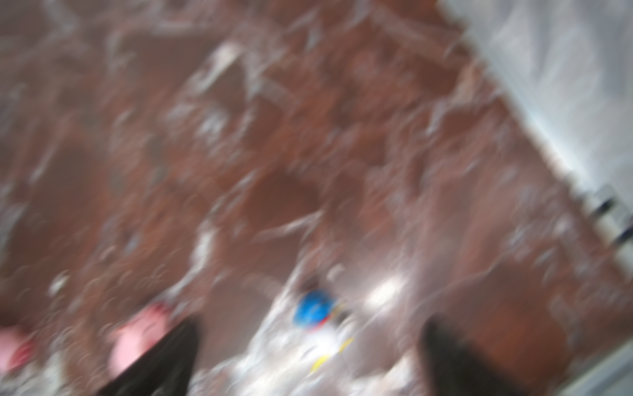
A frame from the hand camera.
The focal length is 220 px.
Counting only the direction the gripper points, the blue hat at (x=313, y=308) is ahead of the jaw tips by 5.4 cm.
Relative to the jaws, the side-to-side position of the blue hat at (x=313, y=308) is 0.6 cm right.
